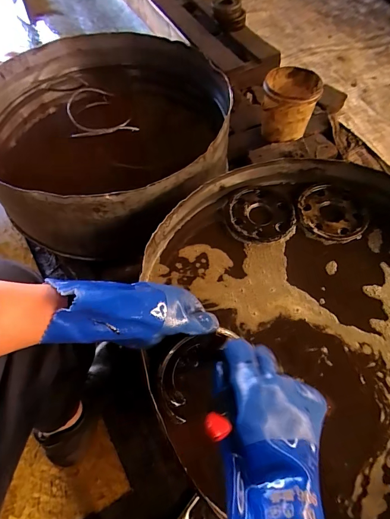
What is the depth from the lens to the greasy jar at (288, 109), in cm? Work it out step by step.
Opposite edges: (291, 66), (291, 141)
True size across the line of sight ≈ 22.2 cm
Apparent size = 141 − 66 = 75 px
Focal length ≈ 340 px
Depth = focal length × true size / apparent size = 340 × 22.2 / 75 = 100.6 cm
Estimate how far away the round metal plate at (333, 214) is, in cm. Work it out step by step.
Opposite edges: (297, 214), (368, 214)
True size across the line of sight ≈ 12.4 cm
Apparent size = 368 − 297 = 71 px
Depth = focal length × true size / apparent size = 340 × 12.4 / 71 = 59.4 cm
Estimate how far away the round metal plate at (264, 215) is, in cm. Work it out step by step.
Opposite edges: (223, 216), (295, 216)
True size across the line of sight ≈ 12.5 cm
Apparent size = 295 − 223 = 72 px
Depth = focal length × true size / apparent size = 340 × 12.5 / 72 = 59.0 cm
